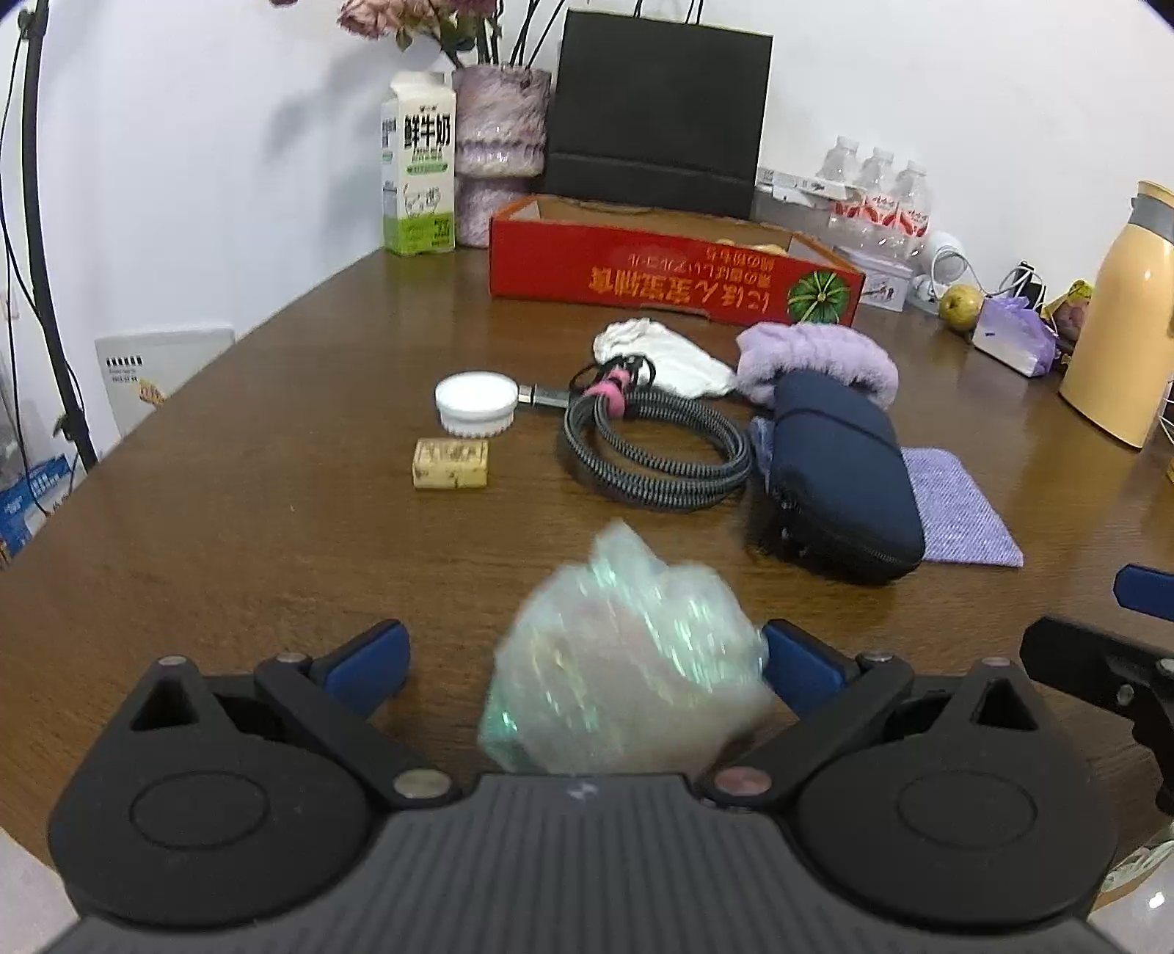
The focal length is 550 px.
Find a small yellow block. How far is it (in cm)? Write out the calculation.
Position in the image: (442, 465)
Edge pixels: (413, 463), (486, 463)
Size in pixels = 486 - 413 = 73 px
Physical size: about 3.0 cm
Distance = focal length * physical size / size in pixels = 550 * 3.0 / 73 = 22.6 cm
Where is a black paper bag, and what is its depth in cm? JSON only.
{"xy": [658, 104], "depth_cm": 52.5}
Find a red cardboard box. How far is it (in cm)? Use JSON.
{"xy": [552, 249], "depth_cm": 41.8}
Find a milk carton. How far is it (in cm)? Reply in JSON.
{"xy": [422, 107], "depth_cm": 48.7}
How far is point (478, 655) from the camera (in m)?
0.159
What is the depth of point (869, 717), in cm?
7.2
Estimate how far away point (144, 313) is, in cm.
76.3
